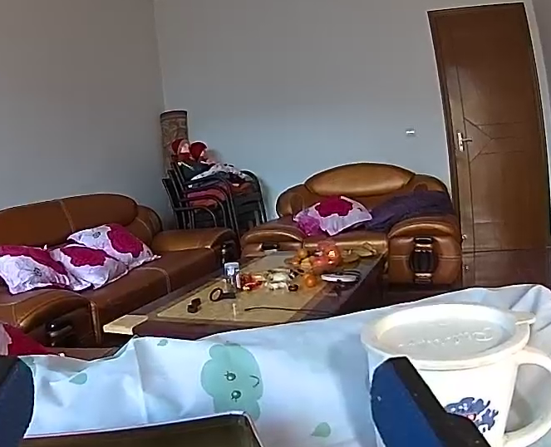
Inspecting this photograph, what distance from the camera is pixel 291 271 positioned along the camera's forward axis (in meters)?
2.25

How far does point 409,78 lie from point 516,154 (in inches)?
45.56

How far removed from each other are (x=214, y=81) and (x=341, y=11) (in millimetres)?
1385

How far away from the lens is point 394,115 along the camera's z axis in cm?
432.0

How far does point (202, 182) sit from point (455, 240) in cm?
214.8

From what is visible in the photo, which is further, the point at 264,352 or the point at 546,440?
the point at 264,352

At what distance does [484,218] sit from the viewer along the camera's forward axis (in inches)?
166.75

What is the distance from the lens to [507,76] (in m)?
4.04

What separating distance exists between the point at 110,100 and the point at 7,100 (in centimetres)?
115.3

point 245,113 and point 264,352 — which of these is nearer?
point 264,352

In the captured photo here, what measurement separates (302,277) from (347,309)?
373mm

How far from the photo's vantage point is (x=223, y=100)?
472.7 centimetres

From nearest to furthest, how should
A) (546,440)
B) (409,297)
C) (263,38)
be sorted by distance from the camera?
(546,440) < (409,297) < (263,38)

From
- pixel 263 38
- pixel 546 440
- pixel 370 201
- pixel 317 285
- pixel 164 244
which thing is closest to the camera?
pixel 546 440

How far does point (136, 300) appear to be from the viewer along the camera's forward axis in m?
2.63

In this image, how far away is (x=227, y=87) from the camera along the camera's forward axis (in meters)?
4.70

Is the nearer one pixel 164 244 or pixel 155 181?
pixel 164 244

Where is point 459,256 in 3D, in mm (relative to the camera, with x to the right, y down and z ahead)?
(1249, 218, 3300)

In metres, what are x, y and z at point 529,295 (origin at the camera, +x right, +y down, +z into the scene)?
(0.220, 0.060, 0.396)

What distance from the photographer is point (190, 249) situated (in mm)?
3592

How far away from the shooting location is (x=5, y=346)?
52.70 inches

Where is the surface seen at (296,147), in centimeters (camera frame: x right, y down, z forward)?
(19.4, -68.1, 457.1)

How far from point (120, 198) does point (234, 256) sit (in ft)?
3.24
